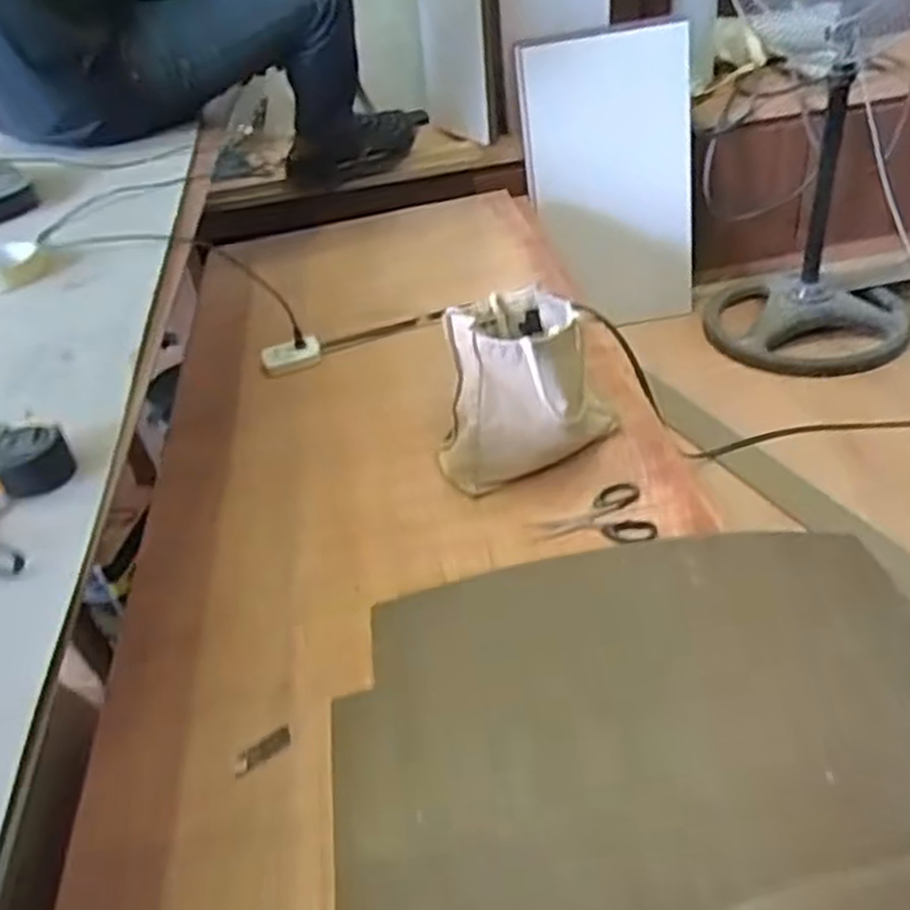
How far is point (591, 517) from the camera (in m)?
0.82
